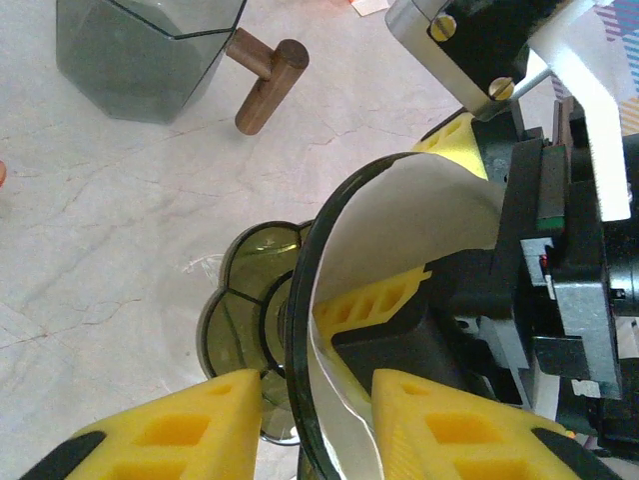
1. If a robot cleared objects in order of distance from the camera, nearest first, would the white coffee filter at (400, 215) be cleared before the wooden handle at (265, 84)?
yes
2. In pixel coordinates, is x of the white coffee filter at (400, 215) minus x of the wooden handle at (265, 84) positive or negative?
positive
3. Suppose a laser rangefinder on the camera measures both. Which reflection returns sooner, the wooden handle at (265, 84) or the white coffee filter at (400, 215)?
the white coffee filter
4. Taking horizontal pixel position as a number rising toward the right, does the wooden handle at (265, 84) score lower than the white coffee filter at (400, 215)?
yes
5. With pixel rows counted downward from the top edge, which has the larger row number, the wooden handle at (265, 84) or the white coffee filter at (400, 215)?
the white coffee filter
